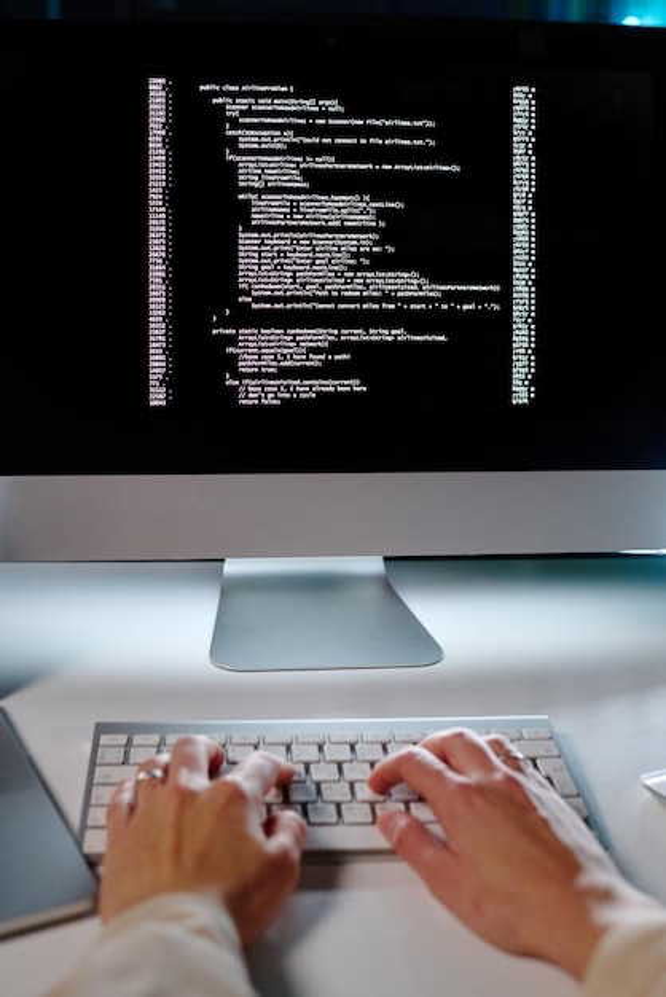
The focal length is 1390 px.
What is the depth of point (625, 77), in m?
1.032
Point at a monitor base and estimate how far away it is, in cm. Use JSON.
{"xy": [314, 617], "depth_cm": 108.7}
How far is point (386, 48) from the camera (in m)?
1.008
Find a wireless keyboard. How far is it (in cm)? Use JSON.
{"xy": [319, 768], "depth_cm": 77.9}
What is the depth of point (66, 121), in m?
0.986
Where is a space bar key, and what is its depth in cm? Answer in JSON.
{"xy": [344, 838], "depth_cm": 73.6}
